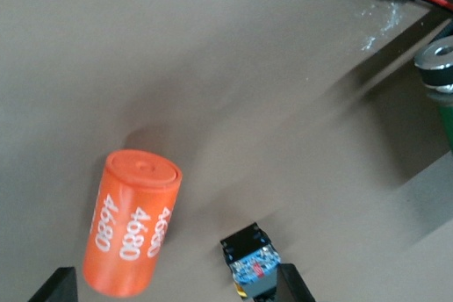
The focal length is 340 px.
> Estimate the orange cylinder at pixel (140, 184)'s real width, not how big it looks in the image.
I'd estimate 4.4 centimeters.
